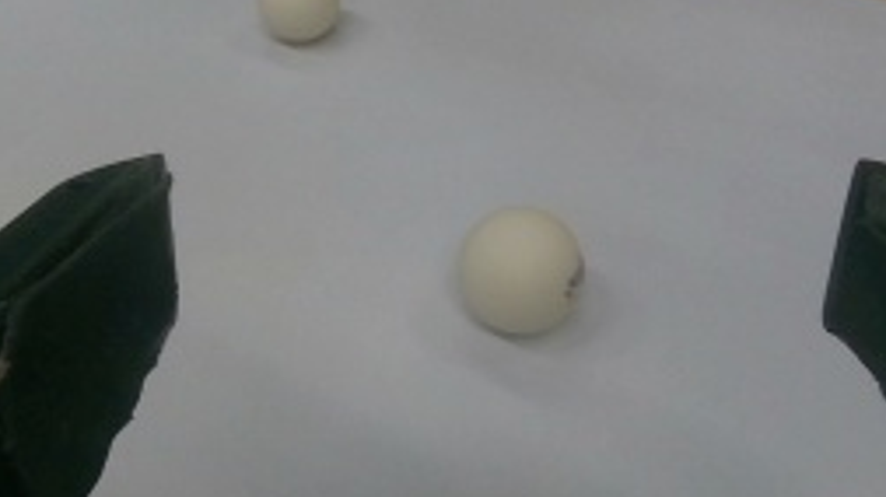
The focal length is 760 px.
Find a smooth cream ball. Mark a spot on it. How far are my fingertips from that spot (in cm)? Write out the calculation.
Where the fingertips would meet: at (482, 197), depth ≈ 11.2 cm
Smooth cream ball: at (520, 253), depth ≈ 23.0 cm
Forward = object depth − fingertip depth = 23.0 − 11.2 = 11.8 cm
Right of the fingertips ≈ 2.0 cm
Down from the fingertips ≈ 2.4 cm
Straight-line distance = √(forward² + right² + down²) = √(11.8² + 2.0² + 2.4²) = 12.2 cm
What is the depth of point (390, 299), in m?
0.260
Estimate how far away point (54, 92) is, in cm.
34.8
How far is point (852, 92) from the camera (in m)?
0.344
